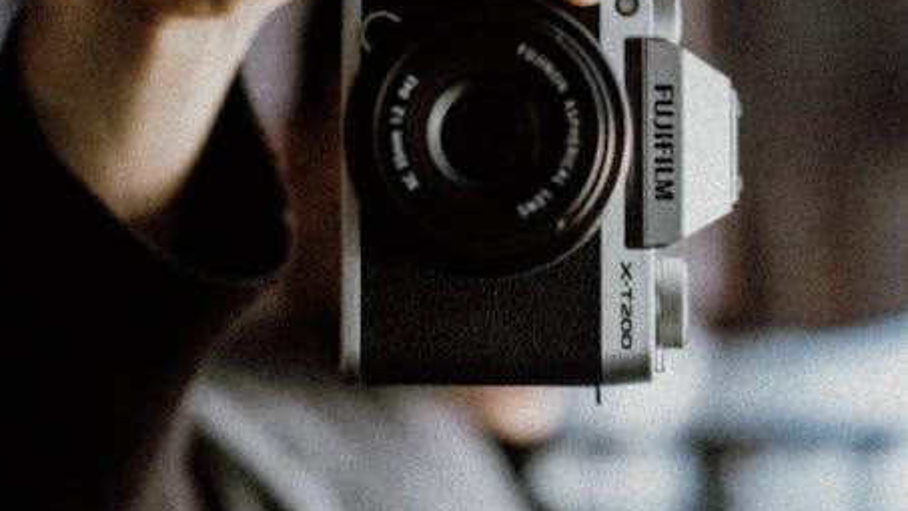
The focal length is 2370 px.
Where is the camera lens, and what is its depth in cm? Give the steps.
Position in the image: (488, 135)
Endpoints: (359, 191), (614, 79)
Size in pixels = sqrt((614 - 359)**2 + (191 - 79)**2) = 279 px
True size ~ 5.7 cm
Depth = focal length * true size / size in pixels = 2370 * 5.7 / 279 = 48.4 cm
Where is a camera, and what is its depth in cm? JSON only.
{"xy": [522, 169], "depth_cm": 49.2}
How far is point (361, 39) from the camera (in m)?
0.49
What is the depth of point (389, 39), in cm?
49.0
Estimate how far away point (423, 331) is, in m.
0.50
